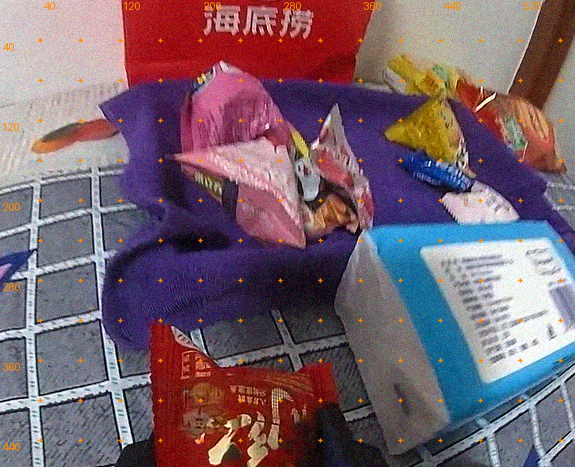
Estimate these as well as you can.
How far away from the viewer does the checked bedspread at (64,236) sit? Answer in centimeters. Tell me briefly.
Its depth is about 19.4 cm.

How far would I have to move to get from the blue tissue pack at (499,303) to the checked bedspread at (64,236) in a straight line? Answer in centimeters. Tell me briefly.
Best guess: 23.4 cm.

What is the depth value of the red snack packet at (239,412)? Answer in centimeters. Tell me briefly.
Looks like 9.2 cm.

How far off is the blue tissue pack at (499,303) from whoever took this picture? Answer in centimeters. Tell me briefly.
Its depth is about 14.3 cm.

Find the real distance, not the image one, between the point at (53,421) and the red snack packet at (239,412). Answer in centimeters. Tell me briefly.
Around 9.8 cm, point to point.

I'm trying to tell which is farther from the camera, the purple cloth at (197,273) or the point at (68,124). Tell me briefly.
The point at (68,124) sits farther back.

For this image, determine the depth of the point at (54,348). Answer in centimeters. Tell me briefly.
Around 14.6 cm.

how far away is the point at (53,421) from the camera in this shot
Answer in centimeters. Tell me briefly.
Close to 12.2 cm.

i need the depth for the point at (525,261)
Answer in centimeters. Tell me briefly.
Around 16.8 cm.

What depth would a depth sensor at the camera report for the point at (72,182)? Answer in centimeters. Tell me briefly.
Looks like 22.5 cm.

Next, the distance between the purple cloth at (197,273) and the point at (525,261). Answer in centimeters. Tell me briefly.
approx 16.5 cm

